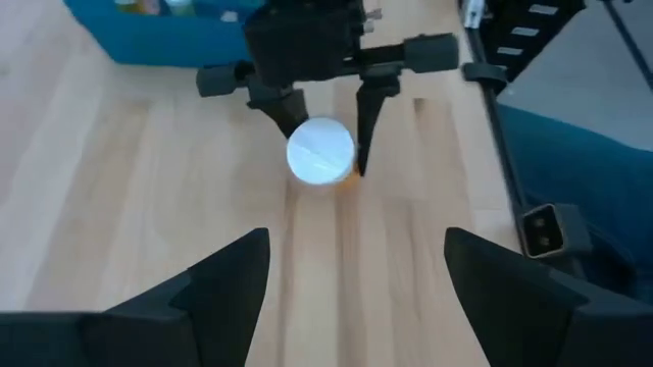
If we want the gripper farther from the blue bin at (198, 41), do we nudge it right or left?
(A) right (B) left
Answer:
(A)
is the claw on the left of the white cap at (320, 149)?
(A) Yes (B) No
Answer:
(B)
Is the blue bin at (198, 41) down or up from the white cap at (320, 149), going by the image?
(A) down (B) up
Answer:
(B)
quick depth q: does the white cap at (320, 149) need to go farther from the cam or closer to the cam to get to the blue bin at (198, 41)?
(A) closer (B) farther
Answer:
(B)
